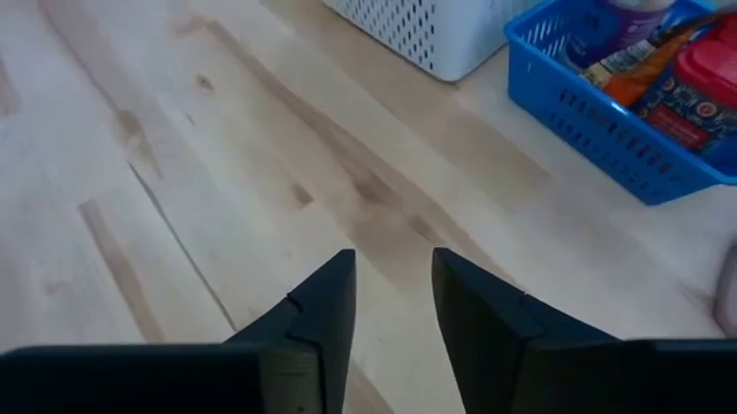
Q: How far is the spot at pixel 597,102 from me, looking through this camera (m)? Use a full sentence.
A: The spot at pixel 597,102 has a depth from the camera of 0.213 m.
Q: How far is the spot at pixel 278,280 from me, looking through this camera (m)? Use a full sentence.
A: The spot at pixel 278,280 has a depth from the camera of 0.230 m.
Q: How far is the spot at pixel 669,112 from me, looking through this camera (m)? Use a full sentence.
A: The spot at pixel 669,112 has a depth from the camera of 0.199 m.
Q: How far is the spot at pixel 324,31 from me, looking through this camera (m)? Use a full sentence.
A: The spot at pixel 324,31 has a depth from the camera of 0.334 m.
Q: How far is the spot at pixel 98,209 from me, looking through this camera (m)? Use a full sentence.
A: The spot at pixel 98,209 has a depth from the camera of 0.263 m.
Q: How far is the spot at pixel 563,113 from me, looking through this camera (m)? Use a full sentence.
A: The spot at pixel 563,113 has a depth from the camera of 0.243 m.
